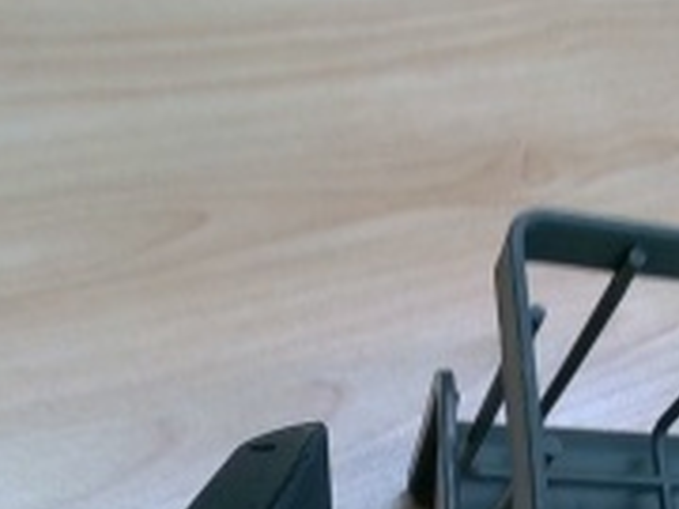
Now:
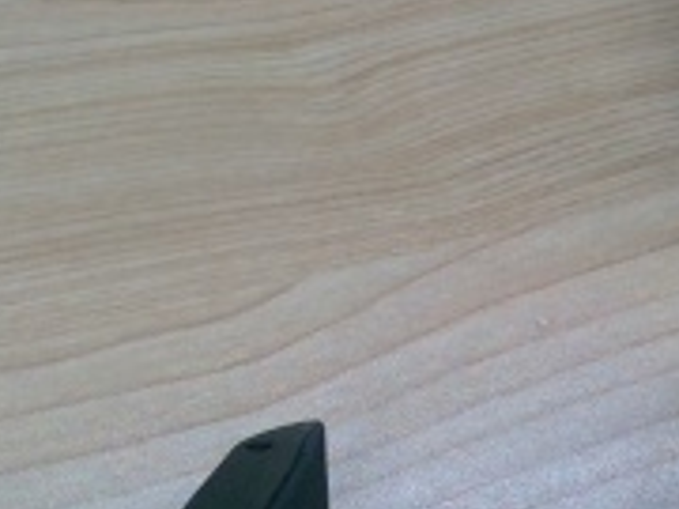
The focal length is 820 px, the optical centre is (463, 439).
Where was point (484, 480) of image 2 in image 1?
out of view
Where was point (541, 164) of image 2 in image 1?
out of view
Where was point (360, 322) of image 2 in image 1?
out of view
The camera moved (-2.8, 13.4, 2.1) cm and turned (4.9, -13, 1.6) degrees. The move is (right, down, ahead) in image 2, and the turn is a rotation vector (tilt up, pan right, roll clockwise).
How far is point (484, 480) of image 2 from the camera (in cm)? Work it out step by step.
In image 1: out of view, so can't triangulate
Depth ~ 11.6 cm
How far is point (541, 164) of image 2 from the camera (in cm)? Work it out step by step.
In image 1: out of view, so can't triangulate
Depth ~ 14.8 cm
